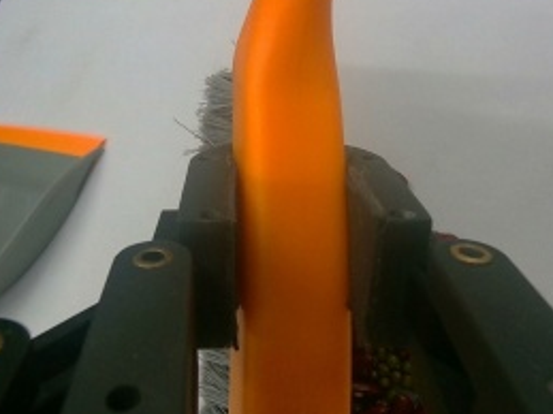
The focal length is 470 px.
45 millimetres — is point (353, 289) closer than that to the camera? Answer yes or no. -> no
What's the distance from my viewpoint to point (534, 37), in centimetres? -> 17.2 centimetres
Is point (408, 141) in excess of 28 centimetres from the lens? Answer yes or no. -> no
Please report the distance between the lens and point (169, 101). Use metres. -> 0.258 metres
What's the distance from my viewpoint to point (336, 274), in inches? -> 3.5 inches
